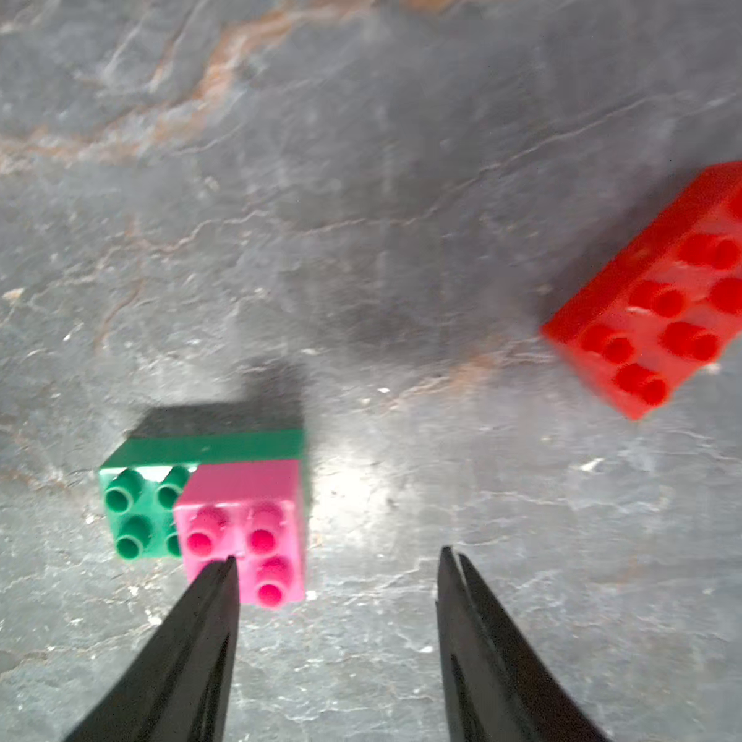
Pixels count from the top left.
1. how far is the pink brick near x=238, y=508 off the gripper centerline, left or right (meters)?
0.026 m left to line up with the pink brick near x=238, y=508.
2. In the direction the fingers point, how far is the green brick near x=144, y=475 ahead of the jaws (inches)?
1.6 in along the approach axis.
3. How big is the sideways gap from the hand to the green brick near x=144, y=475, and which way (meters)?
Estimate: 0.061 m left.
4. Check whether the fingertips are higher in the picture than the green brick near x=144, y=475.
No.
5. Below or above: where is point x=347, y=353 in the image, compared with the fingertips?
Point x=347, y=353 appears above the fingertips in the image.
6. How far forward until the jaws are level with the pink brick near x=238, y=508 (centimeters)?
The pink brick near x=238, y=508: 2.2 cm.
